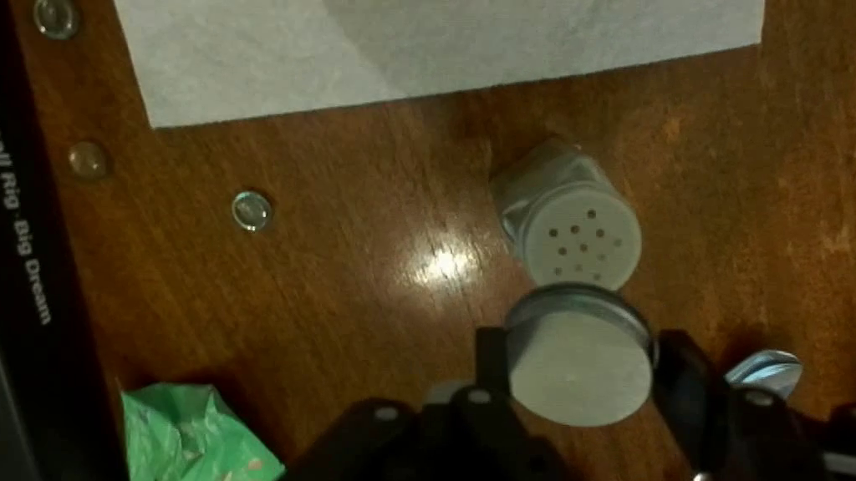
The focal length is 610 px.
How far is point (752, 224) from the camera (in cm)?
31.0
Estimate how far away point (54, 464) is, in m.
0.291
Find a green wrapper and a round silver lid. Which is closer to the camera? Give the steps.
Green wrapper: pixel (195, 447), depth ≈ 31.8 cm
Round silver lid: pixel (579, 368), depth ≈ 16.3 cm
Comparison: 16.3 < 31.8
Answer: round silver lid
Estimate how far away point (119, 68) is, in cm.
27.7
